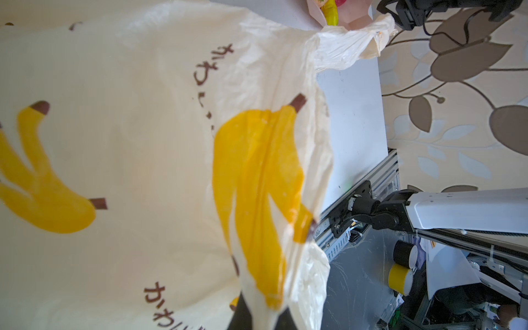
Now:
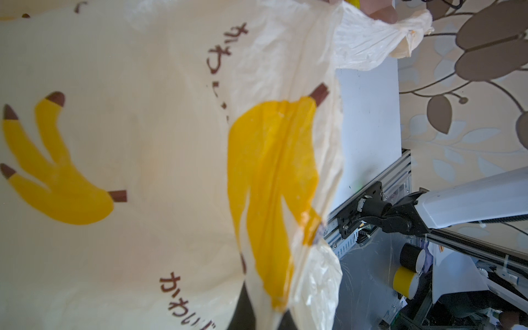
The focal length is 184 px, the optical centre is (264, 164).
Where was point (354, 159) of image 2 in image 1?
[342, 160]
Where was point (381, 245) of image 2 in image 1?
[374, 243]
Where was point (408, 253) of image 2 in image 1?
[400, 250]
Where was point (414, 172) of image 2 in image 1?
[401, 170]
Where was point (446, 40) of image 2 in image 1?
[420, 45]
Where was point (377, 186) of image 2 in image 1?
[366, 185]
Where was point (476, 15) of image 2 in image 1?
[445, 22]
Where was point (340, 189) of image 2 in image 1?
[331, 188]
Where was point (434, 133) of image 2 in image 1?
[417, 132]
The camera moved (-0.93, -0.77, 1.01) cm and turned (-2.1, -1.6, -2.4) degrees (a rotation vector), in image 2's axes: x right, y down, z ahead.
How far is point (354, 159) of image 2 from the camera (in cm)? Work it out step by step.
Match in image 1: (342, 160)
Lens distortion: small
With the camera's turn undone = (342, 160) rotated by (2.1, 1.6, 2.4) degrees = (348, 157)
Shift in x = 348 - 354 = -6 px, too small to triangulate
Depth by eye: about 47.1 cm
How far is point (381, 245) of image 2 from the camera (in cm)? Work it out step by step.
Match in image 1: (374, 243)
Lens distortion: small
With the camera's turn undone = (374, 243) rotated by (2.1, 1.6, 2.4) degrees = (376, 241)
Shift in x = 376 - 381 = -5 px, too small to triangulate
Depth by eye: about 59.3 cm
